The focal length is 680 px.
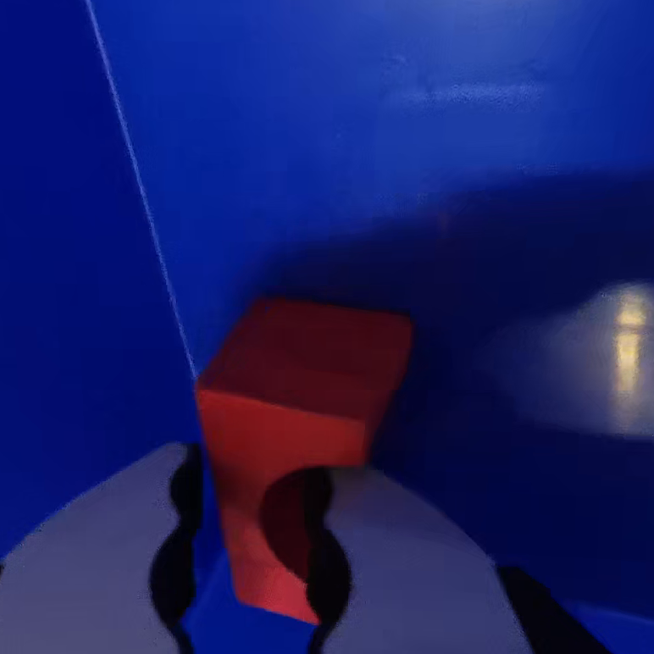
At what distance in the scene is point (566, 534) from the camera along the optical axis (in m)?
0.143

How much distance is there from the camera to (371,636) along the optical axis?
76mm

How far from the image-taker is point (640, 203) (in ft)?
0.355

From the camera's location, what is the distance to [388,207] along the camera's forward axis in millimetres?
119

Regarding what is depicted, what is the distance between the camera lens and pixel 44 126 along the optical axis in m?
0.110
